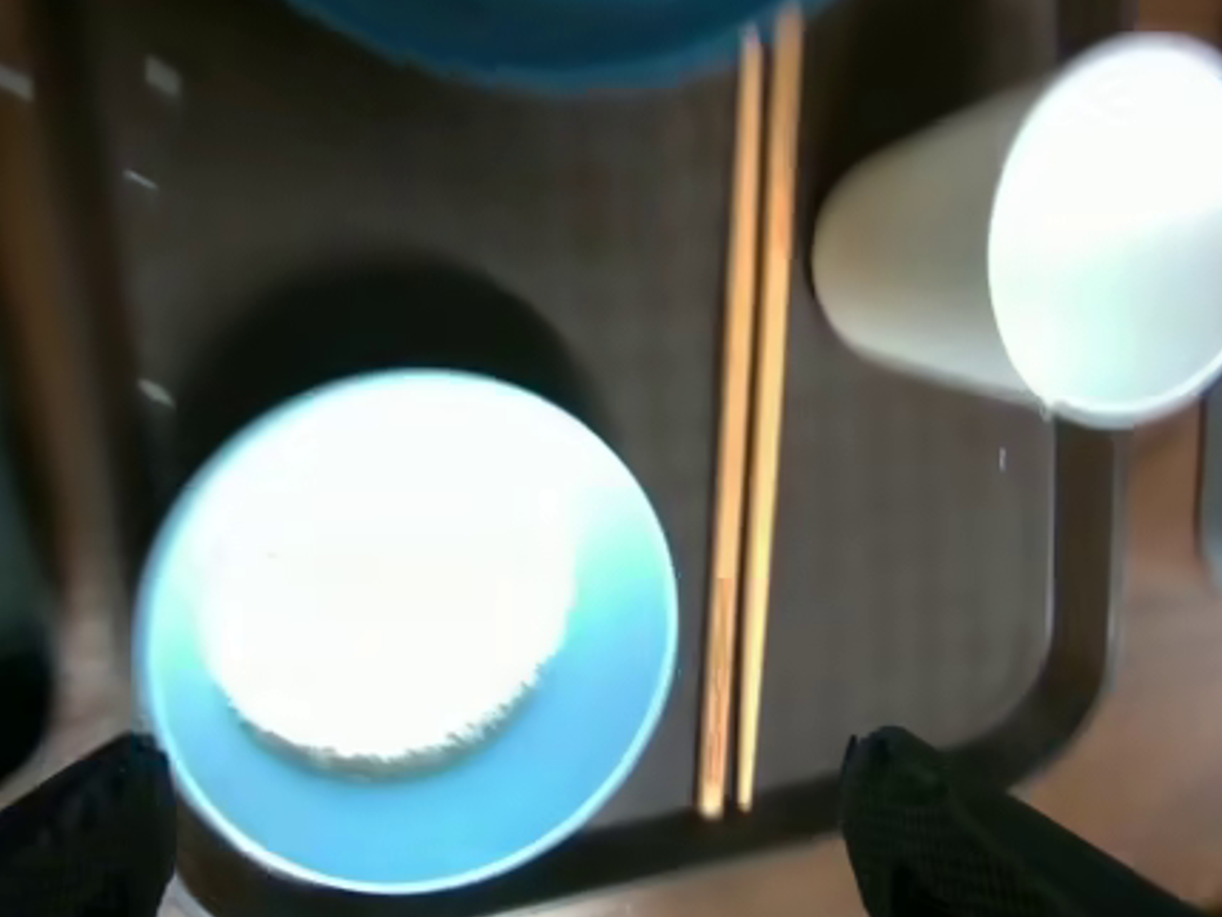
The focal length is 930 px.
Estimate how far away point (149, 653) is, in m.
0.198
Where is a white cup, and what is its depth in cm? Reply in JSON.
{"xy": [1049, 240], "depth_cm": 18.7}
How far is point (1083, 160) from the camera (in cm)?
18.6
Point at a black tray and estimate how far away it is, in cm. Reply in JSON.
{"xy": [303, 163], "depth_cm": 22.9}
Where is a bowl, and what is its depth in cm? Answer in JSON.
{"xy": [417, 832], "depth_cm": 23.0}
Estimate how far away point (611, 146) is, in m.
0.248
